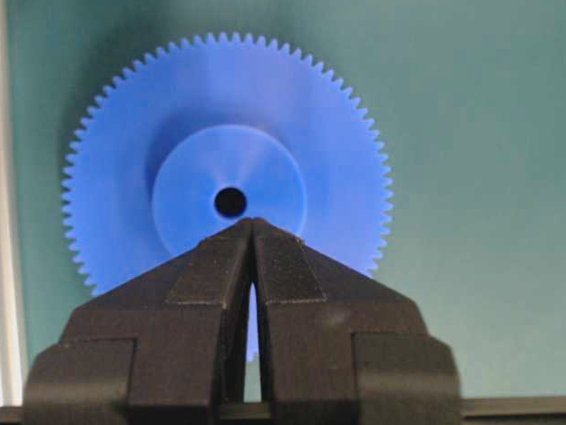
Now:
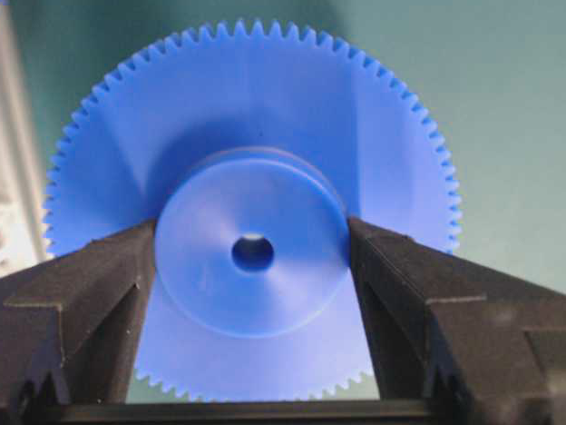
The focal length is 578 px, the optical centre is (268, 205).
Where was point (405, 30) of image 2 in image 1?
[381, 9]
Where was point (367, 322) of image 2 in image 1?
on the gripper
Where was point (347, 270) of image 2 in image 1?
moved
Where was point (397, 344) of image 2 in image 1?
on the gripper
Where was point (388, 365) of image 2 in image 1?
on the gripper
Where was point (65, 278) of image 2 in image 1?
on the gripper
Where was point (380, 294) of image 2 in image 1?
on the gripper
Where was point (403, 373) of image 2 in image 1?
on the gripper
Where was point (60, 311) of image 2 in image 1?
on the gripper
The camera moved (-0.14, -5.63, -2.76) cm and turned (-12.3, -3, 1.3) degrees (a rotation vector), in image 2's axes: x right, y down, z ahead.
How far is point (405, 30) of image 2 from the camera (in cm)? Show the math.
Match in image 1: (381, 9)
Lens distortion: small
Without the rotation = (381, 9) rotated by (12.3, 3, -1.3) degrees = (420, -150)
Parallax in y = -150 - 30 = -180 px
Pixels from centre = -150 - 205 = -355 px
Depth = (focal length · move down - pixels from centre · move ahead) / parallax = (578 · (-5.63) - (-355) · (-2.76)) / (-180) = (-3254.14 - 979.8) / (-180) = -4233.94 / (-180) = 23.5 cm
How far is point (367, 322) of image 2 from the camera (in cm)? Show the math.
Match in image 1: it moves with the camera, so can't triangulate
Depth by eye ≈ 14.0 cm
